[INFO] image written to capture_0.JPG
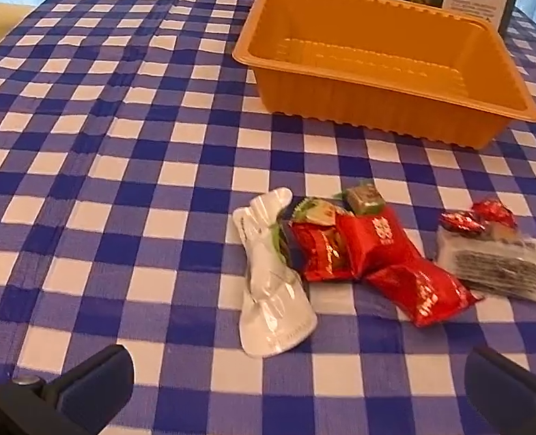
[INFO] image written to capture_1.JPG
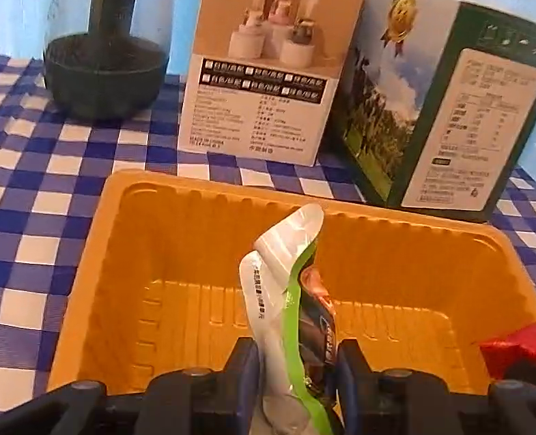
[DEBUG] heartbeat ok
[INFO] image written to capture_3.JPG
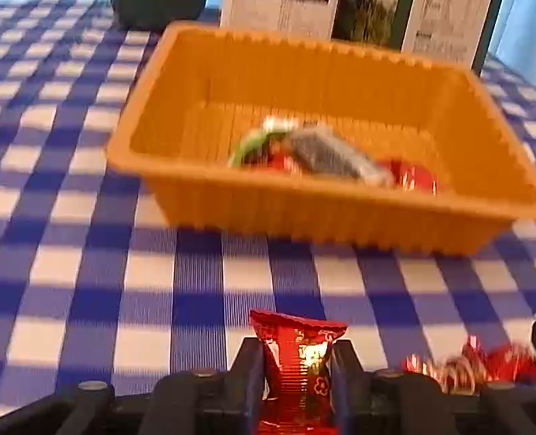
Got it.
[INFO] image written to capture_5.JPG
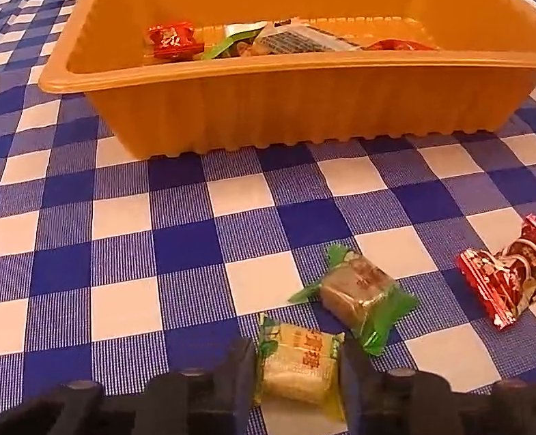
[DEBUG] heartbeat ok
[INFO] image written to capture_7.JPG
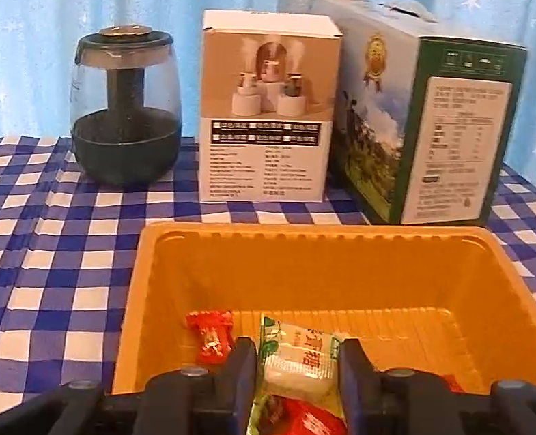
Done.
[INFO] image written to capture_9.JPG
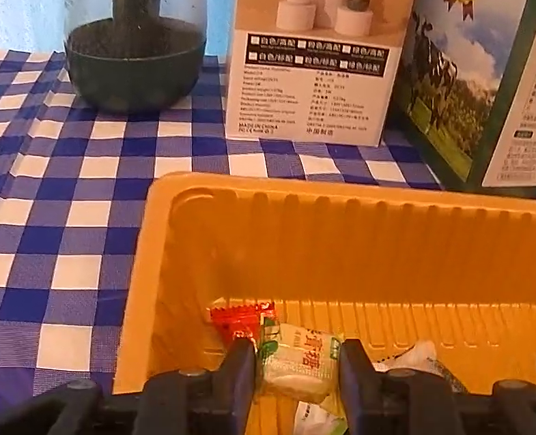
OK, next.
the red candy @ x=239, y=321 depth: 24.7 cm
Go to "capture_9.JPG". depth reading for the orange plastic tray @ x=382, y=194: 25.5 cm
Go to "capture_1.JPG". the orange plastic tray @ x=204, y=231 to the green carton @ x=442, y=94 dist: 21.1 cm
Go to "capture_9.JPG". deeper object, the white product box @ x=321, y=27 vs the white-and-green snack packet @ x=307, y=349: the white product box
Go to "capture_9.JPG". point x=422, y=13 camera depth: 39.9 cm
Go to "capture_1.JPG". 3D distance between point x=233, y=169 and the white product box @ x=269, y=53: 10.6 cm
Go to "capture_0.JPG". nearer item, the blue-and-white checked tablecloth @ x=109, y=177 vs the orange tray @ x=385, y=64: the blue-and-white checked tablecloth
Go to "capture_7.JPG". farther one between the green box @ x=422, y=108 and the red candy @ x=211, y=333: the green box
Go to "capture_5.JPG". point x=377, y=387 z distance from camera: 10.2 cm
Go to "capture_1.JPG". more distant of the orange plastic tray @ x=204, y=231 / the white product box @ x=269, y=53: the white product box
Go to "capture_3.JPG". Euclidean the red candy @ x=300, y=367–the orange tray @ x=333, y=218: 16.5 cm
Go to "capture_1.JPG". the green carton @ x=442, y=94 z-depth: 37.1 cm
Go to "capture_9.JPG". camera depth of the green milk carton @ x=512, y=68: 30.6 cm
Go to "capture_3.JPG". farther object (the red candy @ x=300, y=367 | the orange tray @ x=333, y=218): the orange tray
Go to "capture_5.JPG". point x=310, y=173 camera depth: 24.7 cm
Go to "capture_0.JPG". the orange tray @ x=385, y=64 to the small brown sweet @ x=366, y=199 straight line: 25.1 cm
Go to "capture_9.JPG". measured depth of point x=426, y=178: 40.3 cm
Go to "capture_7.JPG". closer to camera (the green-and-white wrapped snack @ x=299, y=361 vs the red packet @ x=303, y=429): the green-and-white wrapped snack
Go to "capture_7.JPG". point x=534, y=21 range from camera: 72.0 cm
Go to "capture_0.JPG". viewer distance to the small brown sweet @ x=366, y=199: 36.3 cm
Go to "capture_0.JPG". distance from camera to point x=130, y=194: 36.7 cm
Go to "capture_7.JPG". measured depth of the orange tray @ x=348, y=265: 37.8 cm
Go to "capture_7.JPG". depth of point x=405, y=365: 35.0 cm
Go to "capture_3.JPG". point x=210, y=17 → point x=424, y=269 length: 48.3 cm
